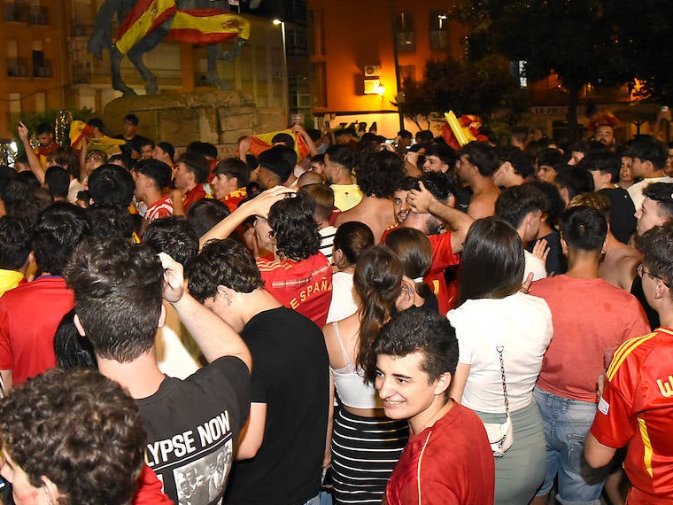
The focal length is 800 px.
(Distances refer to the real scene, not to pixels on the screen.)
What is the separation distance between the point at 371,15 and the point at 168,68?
36.6 ft

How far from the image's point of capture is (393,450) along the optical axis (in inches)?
151

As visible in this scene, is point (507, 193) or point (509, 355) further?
point (507, 193)

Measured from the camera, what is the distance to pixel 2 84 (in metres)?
36.0

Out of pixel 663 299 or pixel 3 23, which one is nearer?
pixel 663 299

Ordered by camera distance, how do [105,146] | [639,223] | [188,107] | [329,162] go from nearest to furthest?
[639,223] → [329,162] → [105,146] → [188,107]

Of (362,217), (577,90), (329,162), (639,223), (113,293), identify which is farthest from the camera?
(577,90)

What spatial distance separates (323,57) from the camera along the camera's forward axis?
42635 millimetres

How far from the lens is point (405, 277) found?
4.18 m

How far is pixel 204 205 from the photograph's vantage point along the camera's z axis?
17.3 feet

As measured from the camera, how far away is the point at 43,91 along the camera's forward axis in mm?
38018

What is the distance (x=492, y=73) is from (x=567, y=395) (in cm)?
3261

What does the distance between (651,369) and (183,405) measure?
1.87m

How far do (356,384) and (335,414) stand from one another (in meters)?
0.29

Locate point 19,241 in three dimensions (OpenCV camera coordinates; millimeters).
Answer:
(-1747, -56, 4260)

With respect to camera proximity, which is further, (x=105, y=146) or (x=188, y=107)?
(x=188, y=107)

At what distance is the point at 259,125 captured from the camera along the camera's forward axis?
20342 millimetres

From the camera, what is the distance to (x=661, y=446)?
3.37 metres

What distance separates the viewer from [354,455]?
3852 millimetres

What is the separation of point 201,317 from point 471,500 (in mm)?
1102

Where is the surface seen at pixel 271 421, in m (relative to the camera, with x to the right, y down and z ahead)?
(-0.27, 0.69, 3.36)

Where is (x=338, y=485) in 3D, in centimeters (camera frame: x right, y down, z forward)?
(0, 109, 388)

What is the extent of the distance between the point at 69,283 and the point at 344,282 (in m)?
2.04
